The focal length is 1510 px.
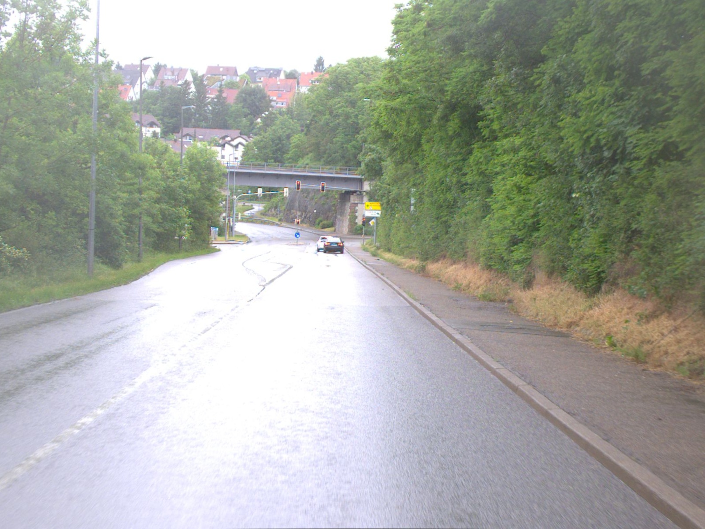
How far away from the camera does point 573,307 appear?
28.9m

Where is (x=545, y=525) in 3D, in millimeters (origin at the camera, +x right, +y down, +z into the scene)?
(1051, 1409, 8215)

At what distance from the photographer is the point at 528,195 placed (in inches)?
1554

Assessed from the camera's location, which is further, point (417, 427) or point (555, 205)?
point (555, 205)

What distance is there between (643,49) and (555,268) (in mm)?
10583

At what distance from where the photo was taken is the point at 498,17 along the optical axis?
3283 cm

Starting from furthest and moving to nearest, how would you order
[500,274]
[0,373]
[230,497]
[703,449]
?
1. [500,274]
2. [0,373]
3. [703,449]
4. [230,497]

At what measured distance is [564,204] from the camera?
105ft

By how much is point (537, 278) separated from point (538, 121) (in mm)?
4031

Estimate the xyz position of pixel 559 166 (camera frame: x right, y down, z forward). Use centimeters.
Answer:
(501, -235, 3652)

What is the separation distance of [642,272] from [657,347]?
4.34m

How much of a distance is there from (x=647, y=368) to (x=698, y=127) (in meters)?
3.63

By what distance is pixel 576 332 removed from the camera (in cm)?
2559

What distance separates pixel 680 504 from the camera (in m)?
8.37

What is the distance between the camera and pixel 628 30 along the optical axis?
82.7ft

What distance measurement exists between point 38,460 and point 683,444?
475 cm

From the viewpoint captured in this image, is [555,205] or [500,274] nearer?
[555,205]

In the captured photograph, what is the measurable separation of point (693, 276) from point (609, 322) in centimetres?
329

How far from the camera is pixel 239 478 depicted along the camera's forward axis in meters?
9.65

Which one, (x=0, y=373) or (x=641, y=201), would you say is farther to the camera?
(x=641, y=201)

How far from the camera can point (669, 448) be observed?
35.7ft

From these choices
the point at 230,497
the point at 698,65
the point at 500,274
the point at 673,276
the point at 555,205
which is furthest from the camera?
the point at 500,274

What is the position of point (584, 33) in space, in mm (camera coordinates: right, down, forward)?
(4280, -4223, 27776)
